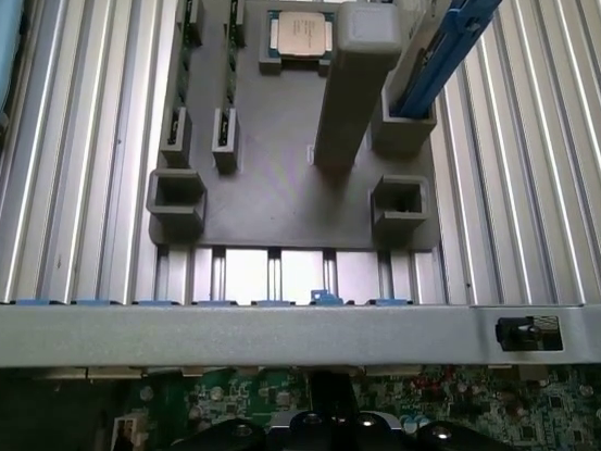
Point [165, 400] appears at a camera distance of 10.0 inches.
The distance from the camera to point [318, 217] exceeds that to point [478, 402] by 1.9 inches.
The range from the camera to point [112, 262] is 11.6 inches.
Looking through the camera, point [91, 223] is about 11.9 inches away.
